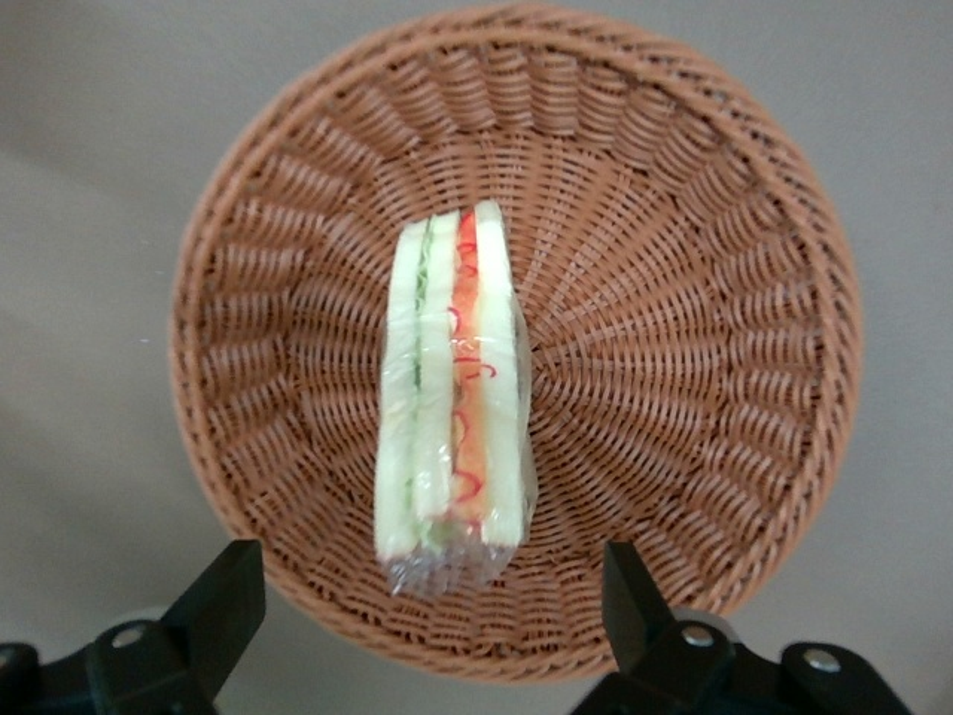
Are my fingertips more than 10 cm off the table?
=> yep
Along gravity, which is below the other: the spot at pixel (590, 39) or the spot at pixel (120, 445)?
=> the spot at pixel (120, 445)
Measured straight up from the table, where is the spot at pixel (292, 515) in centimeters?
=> approximately 3.7 cm
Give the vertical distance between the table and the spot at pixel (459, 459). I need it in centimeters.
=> approximately 11.9 cm
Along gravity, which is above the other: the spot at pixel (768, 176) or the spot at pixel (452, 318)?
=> the spot at pixel (452, 318)
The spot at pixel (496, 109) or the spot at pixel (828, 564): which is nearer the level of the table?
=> the spot at pixel (828, 564)
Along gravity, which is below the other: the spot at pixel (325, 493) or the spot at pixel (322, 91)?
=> the spot at pixel (325, 493)
